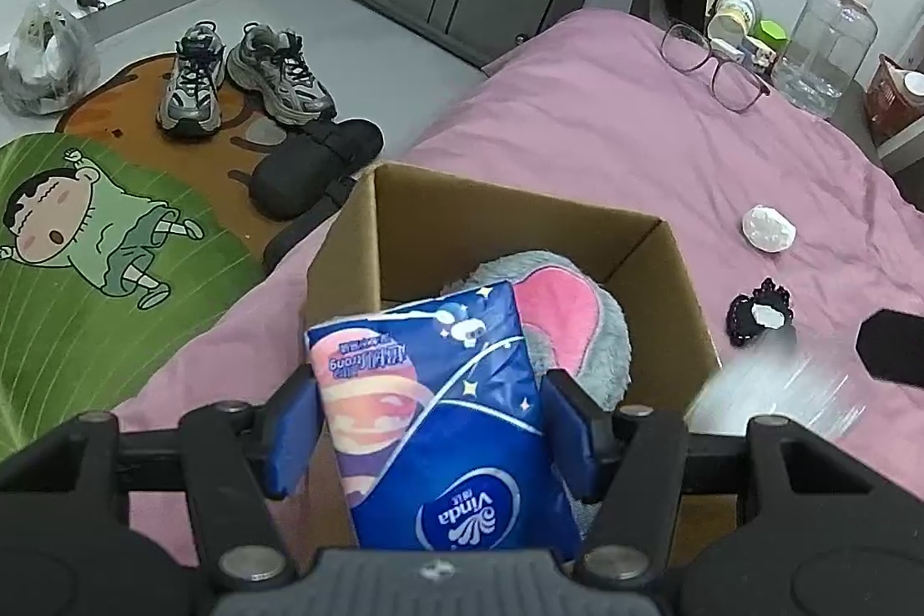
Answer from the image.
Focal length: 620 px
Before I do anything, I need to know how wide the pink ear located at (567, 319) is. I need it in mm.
roughly 41 millimetres
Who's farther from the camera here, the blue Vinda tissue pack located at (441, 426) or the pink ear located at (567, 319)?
the pink ear
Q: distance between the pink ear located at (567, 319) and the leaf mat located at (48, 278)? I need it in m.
roughly 0.78 metres
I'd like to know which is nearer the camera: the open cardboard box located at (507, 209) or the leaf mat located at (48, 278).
the open cardboard box
